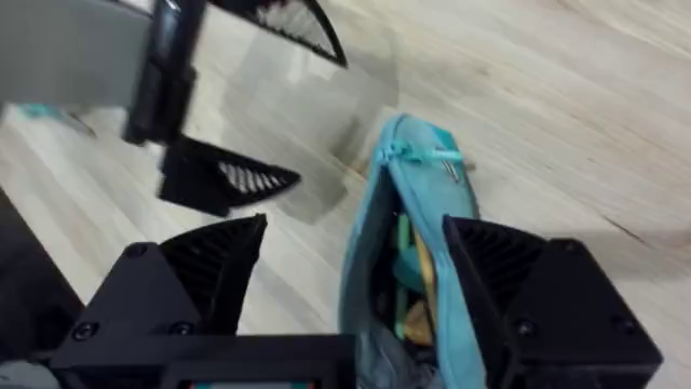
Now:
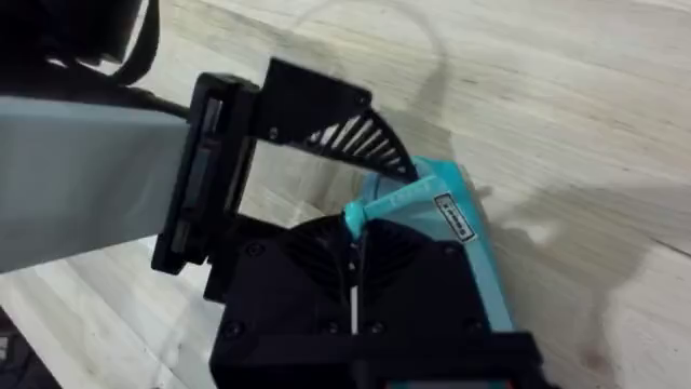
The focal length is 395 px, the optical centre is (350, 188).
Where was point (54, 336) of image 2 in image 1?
[70, 241]
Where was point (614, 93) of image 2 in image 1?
[592, 100]
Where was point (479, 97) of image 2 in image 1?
[488, 86]
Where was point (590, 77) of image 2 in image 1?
[576, 84]
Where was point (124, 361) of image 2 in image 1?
hidden
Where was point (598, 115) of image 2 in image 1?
[577, 114]
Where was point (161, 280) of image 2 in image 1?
hidden
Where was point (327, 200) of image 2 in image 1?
[347, 151]
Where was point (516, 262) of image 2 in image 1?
[494, 220]
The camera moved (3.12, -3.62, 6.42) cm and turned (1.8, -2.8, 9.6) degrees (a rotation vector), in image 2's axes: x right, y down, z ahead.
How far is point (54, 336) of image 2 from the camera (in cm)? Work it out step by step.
Match in image 1: (70, 241)
Lens distortion: small
With the camera's turn undone = (70, 241) rotated by (-1.8, 2.8, -9.6) degrees = (110, 295)
Disparity in x = 110 - 54 = 56 px
Pixels from centre = 110 - 350 = -240 px
Depth = (focal length * move right - pixels from centre * move ahead) / disparity = (395 * 3.12 - (-240) * 6.42) / 56 = (1232.4 - (-1540.8)) / 56 = 2773.2 / 56 = 49.5 cm
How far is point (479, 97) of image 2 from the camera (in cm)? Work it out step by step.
Match in image 1: (488, 86)
Lens distortion: small
With the camera's turn undone = (488, 86) rotated by (-1.8, 2.8, -9.6) degrees = (490, 74)
Disparity in y = 74 - 97 = -23 px
Pixels from centre = 74 - 188 = -114 px
Depth = (focal length * move down - pixels from centre * move ahead) / disparity = (395 * (-3.62) - (-114) * 6.42) / (-23) = (-1429.9 - (-731.88)) / (-23) = -698.02 / (-23) = 30.3 cm
